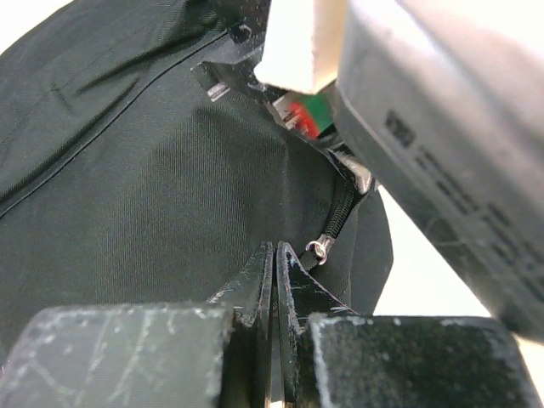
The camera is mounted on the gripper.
Please report the distance between the lens and the point at <105, 195>. Report lengths in cm. Number only.
21.4
From the camera, how far is the point at <267, 317>? Report lengths in cm. Number only.
7.3
What's the depth to the point at <178, 129>? Report lengths in cm. Number only.
21.3
Estimate the camera's range to the point at <126, 156>. Report lengths in cm. Number only.
21.8
